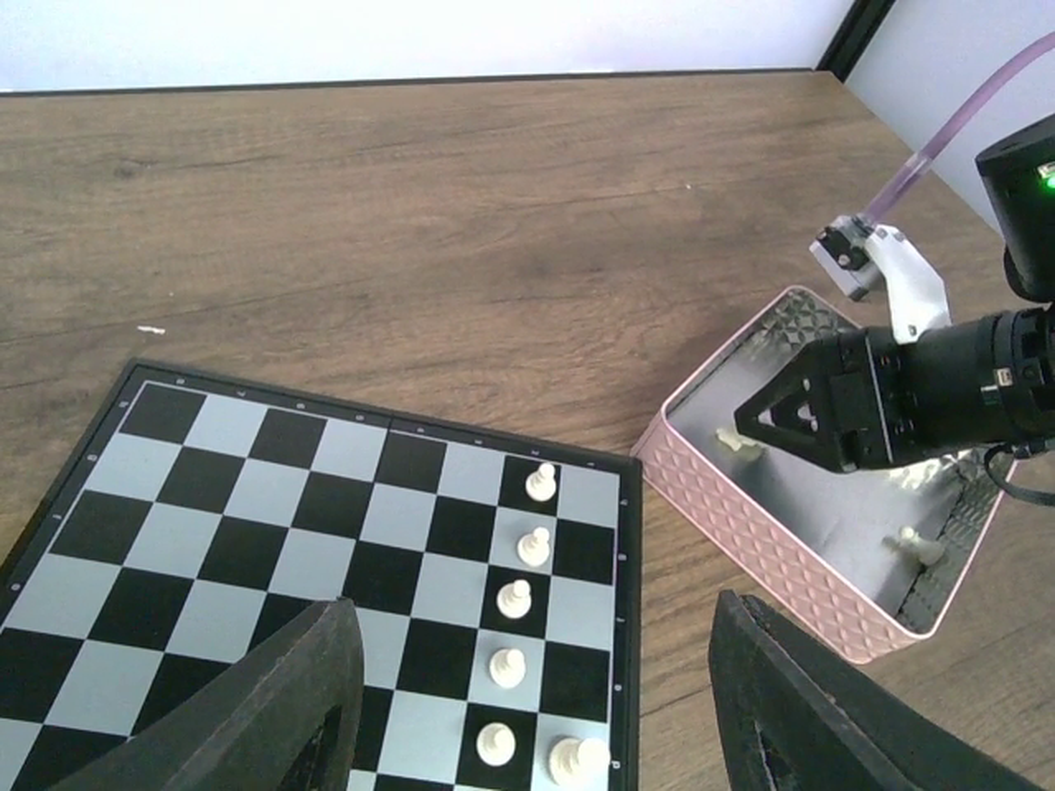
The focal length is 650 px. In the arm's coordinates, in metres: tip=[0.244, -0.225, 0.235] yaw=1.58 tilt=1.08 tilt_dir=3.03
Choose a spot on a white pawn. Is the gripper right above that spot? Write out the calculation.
White pawn: at (539, 485)
Going straight down, the gripper lands at: (430, 789)
Offset right in the image: about 0.043 m
Offset up in the image: about 0.136 m
Image right, in the arm's axes = (cos(yaw), sin(yaw)) = (cos(1.58), sin(1.58)) = (-0.009, 1.000)
Image up, in the arm's axes = (-sin(yaw), cos(yaw)) = (-1.000, -0.009)
Move = offset right * image right + offset up * image up = 0.043 * (-0.009, 1.000) + 0.136 * (-1.000, -0.009) = (-0.136, 0.042) m
New position = tip + move = (0.244, -0.225) + (-0.136, 0.042) = (0.108, -0.183) m
Distance to move = sqrt((-0.136)^2 + 0.042^2) = 0.142 m
Lined up (within 0.02 m)? 0.142 >= 0.02, so no
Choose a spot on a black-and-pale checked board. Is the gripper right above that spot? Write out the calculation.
Black-and-pale checked board: at (218, 503)
Going straight down, the gripper lands at: (430, 789)
Offset right in the image: about -0.111 m
Offset up in the image: about 0.114 m
Image right, in the arm's axes = (cos(yaw), sin(yaw)) = (cos(1.58), sin(1.58)) = (-0.009, 1.000)
Image up, in the arm's axes = (-sin(yaw), cos(yaw)) = (-1.000, -0.009)
Move = offset right * image right + offset up * image up = -0.111 * (-0.009, 1.000) + 0.114 * (-1.000, -0.009) = (-0.113, -0.112) m
New position = tip + move = (0.244, -0.225) + (-0.113, -0.112) = (0.131, -0.337) m
Distance to move = sqrt((-0.113)^2 + (-0.112)^2) = 0.159 m
Lined up (within 0.02 m)? 0.159 >= 0.02, so no
